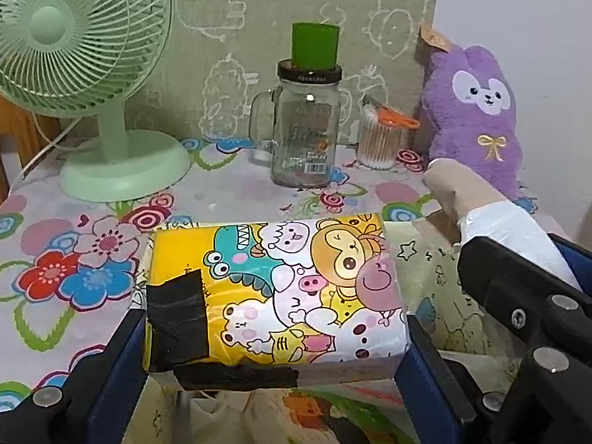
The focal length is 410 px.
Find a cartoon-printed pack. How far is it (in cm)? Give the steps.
Location: (296, 302)
Endpoints: (147, 314), (400, 295)
Size in pixels = √((400 - 147)² + (314 - 295)²) = 254 px
True size ≈ 7.2 cm
Depth = focal length · true size / size in pixels = 410 · 7.2 / 254 = 11.6 cm
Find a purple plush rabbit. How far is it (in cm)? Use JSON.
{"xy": [469, 104], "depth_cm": 45.4}
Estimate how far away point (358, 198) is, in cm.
46.2
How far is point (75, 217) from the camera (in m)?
0.409
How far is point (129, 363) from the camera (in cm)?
9.3
